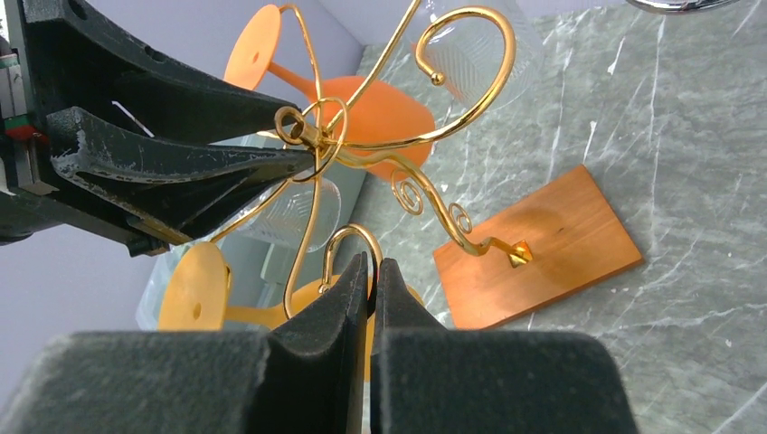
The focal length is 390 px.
The side-to-side move that centers the gripper on the gold rack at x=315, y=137 is 3.7 cm to the left.
The gold rack appears at a camera distance of 22.1 cm.
